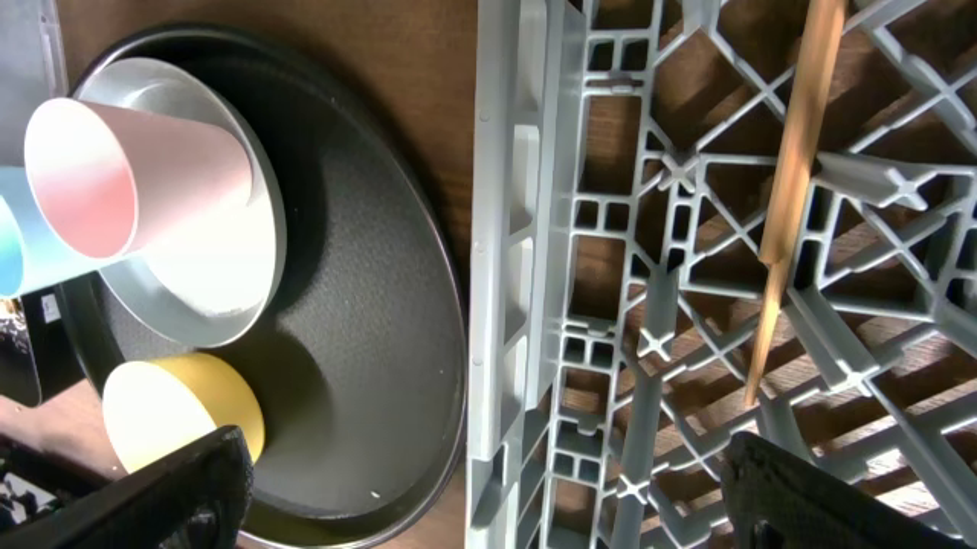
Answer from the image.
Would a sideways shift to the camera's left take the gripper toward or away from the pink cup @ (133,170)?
toward
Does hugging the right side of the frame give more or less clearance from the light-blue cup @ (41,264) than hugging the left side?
more
